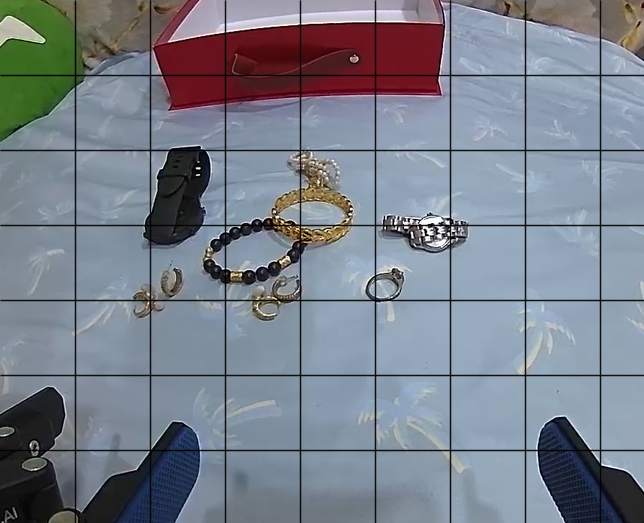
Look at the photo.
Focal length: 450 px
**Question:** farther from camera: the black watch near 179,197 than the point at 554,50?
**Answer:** no

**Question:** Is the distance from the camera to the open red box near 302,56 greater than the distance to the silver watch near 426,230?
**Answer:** yes

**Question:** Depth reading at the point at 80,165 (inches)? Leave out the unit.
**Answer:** 17.0

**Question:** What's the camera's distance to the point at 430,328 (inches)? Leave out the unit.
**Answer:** 9.3

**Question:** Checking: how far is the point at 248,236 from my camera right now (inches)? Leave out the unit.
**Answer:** 12.2

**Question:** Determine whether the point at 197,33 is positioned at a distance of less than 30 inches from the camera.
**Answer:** yes

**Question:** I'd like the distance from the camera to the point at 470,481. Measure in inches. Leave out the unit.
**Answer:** 6.7

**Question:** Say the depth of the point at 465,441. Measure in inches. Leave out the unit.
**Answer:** 7.3

